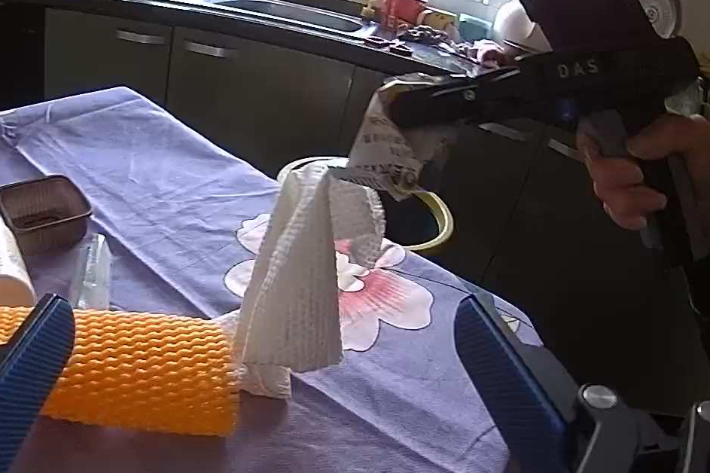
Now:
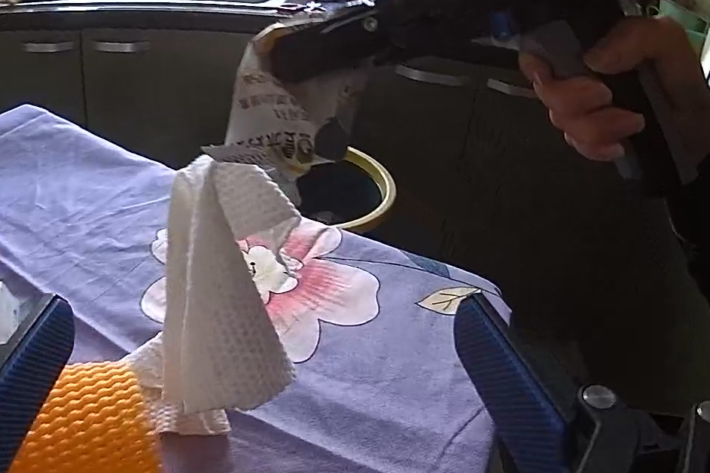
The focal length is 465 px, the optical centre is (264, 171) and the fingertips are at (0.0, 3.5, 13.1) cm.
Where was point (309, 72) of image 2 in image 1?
[418, 123]
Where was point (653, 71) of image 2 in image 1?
[682, 162]
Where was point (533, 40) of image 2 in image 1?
[589, 123]
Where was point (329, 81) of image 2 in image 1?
[430, 132]
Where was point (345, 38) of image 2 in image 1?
[449, 102]
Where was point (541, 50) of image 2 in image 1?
[594, 133]
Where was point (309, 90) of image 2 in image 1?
[416, 136]
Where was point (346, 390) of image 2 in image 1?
[397, 381]
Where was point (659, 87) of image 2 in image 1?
[686, 176]
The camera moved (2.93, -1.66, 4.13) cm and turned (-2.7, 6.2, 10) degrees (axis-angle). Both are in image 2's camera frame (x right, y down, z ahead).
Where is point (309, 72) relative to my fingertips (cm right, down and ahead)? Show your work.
Match in image 1: (418, 123)
Lens distortion: too large to triangulate
Depth ≈ 17.0 cm
Right of the camera = (x - centre x) · depth / focal length = (309 - 264) · 17.0 / 465 = 1.6 cm
Down from the camera = (y - centre y) · depth / focal length = (72 - 171) · 17.0 / 465 = -3.6 cm
From the fingertips = (right, down, depth) - fingertips = (1.6, -3.6, 17.0) - (0.0, 3.5, 13.1) = (1.6, -7.1, 3.9) cm
If I closed now, would that point be between the fingertips? no
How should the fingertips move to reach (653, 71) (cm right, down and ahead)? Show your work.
Match in image 1: (682, 162)
Lens distortion: too large to triangulate
Depth ≈ 16.0 cm
Right of the camera ≈ 18.6 cm
Down from the camera ≈ -4.7 cm
From the fingertips = (right, down, depth) - fingertips = (18.6, -4.7, 16.0) - (0.0, 3.5, 13.1) = (18.6, -8.2, 2.9) cm
If I closed now, would that point be between the fingertips? no
